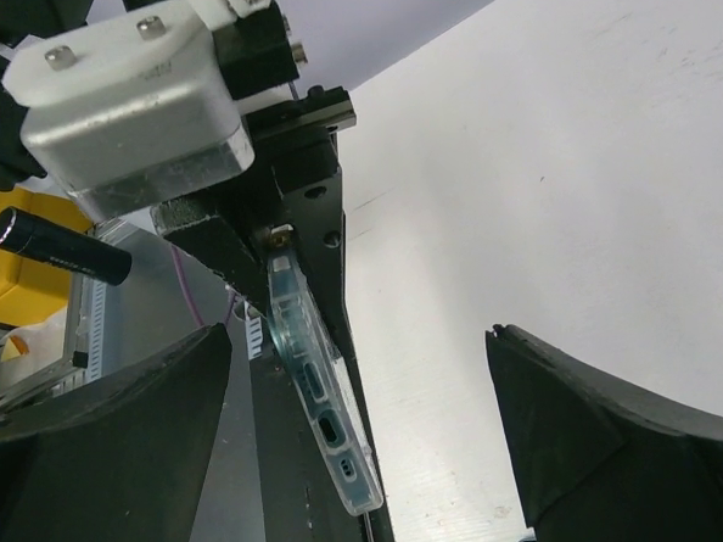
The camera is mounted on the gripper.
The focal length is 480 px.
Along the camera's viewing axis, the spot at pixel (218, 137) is 103 mm out.
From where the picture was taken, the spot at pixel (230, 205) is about 171 mm away.
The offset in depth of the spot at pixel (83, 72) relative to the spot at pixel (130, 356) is -679 mm.
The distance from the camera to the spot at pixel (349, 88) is 755 mm.
